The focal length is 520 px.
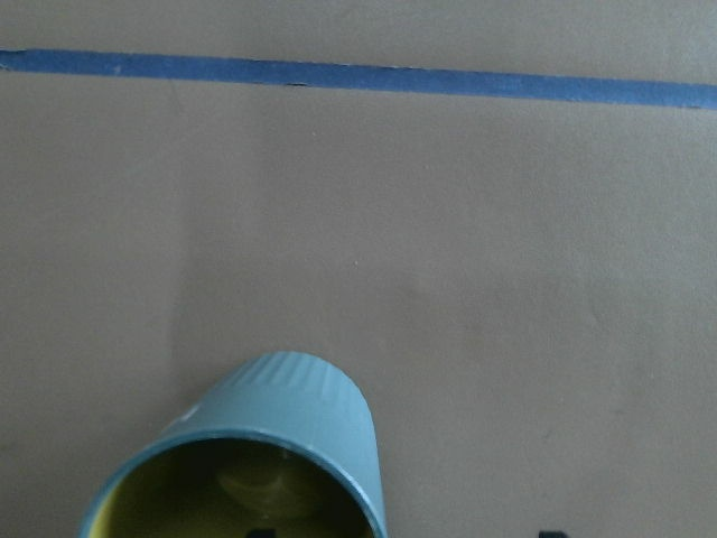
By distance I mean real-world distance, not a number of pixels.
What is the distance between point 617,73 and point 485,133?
2.41 inches

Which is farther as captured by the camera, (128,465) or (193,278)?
(193,278)

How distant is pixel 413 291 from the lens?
8.84 inches

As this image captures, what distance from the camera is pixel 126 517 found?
6.07 inches

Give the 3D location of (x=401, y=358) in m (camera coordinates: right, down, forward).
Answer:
(0.018, 0.040, 0.226)

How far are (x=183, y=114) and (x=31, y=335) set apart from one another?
117 millimetres

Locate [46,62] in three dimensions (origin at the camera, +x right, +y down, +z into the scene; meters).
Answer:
(-0.134, -0.088, 0.220)

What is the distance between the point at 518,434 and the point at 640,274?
0.287 feet

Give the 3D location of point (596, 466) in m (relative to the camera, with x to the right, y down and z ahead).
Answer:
(0.104, 0.088, 0.228)

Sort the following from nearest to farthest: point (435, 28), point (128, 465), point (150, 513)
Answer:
point (128, 465) → point (150, 513) → point (435, 28)

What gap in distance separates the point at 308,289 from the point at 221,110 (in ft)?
0.279

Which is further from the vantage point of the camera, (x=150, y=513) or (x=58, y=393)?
(x=58, y=393)

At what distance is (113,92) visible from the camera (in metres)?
0.221

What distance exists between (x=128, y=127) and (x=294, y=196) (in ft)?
0.252

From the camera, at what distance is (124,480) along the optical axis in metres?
0.143

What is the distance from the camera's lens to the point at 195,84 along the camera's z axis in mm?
220

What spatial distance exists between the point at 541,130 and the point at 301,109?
10.2 cm

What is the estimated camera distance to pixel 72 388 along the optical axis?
0.748ft

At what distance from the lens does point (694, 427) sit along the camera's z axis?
0.745ft

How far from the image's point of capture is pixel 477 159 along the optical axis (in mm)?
221

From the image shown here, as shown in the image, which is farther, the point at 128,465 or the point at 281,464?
the point at 281,464

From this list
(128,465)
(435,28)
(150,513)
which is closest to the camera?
(128,465)

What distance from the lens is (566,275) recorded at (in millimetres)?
224
